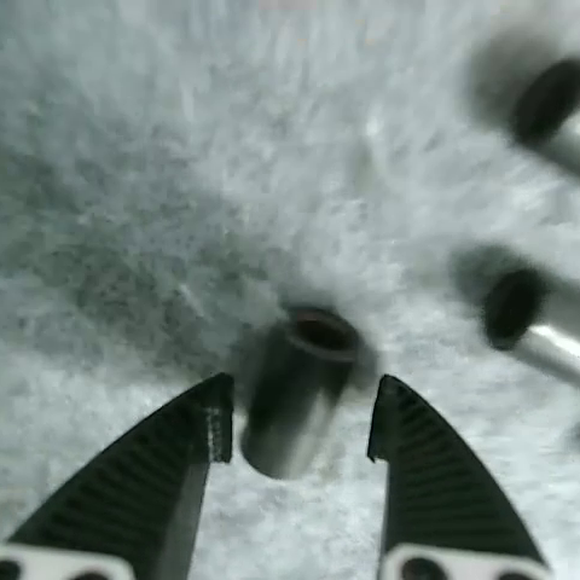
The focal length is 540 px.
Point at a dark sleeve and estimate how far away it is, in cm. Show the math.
Location: (295, 396)
Opposite edges: (264, 473), (327, 311)
Size in the image = sqrt((327 - 264)**2 + (473 - 311)**2) = 174 px
Physical size ~ 4.0 cm
Distance = focal length * physical size / size in the image = 540 * 4.0 / 174 = 12.4 cm
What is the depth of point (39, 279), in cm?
13.0
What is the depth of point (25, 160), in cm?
11.8
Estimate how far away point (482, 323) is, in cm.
13.3
